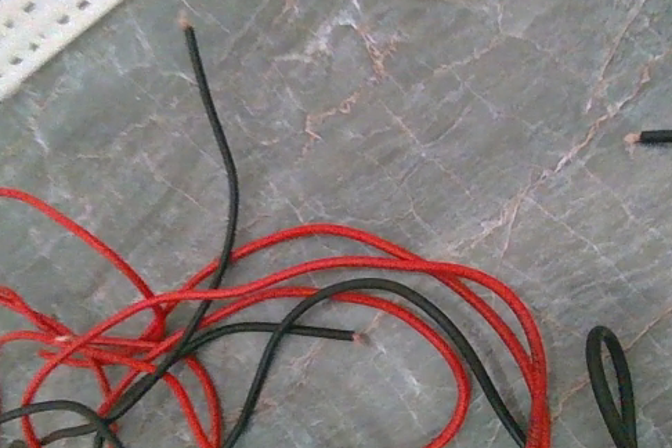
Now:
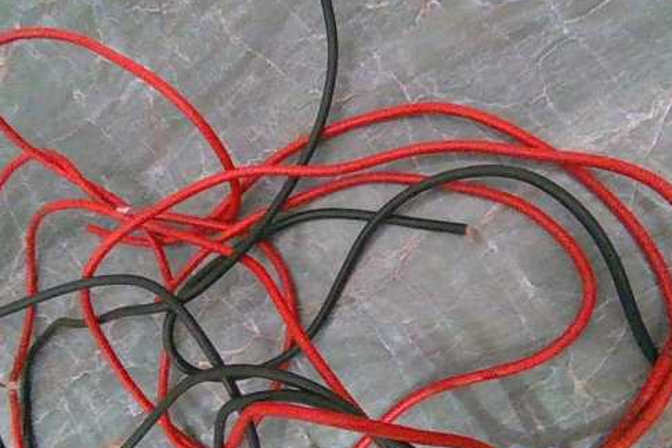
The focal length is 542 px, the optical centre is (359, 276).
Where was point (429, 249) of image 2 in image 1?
[328, 355]
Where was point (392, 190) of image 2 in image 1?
[292, 302]
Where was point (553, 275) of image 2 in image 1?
[435, 372]
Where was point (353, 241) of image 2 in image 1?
[263, 351]
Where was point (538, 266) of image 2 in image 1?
[421, 364]
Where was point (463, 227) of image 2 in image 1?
[352, 334]
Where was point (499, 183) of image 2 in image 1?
[379, 292]
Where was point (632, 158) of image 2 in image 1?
[488, 262]
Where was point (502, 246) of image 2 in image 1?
[389, 348]
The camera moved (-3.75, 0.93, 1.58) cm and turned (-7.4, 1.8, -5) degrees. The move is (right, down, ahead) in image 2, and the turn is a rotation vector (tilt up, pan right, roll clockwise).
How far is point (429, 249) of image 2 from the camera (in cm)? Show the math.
In image 1: (328, 355)
Lens distortion: small
With the camera's turn undone = (328, 355) rotated by (7.4, -1.8, 5) degrees = (308, 281)
Disparity in x = 308 - 429 = -121 px
Pixels from centre = 308 - 359 = -51 px
Depth = (focal length * move right - pixels from centre * move ahead) / disparity = (542 * (-3.75) - (-51) * 1.58) / (-121) = (-2032.5 - (-80.58)) / (-121) = -1951.92 / (-121) = 16.1 cm
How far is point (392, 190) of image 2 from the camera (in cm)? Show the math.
In image 1: (292, 302)
Lens distortion: small
With the camera's turn undone = (292, 302) rotated by (7.4, -1.8, 5) degrees = (275, 225)
Disparity in x = 275 - 392 = -117 px
Pixels from centre = 275 - 359 = -84 px
Depth = (focal length * move right - pixels from centre * move ahead) / disparity = (542 * (-3.75) - (-84) * 1.58) / (-117) = (-2032.5 - (-132.72)) / (-117) = -1899.78 / (-117) = 16.2 cm
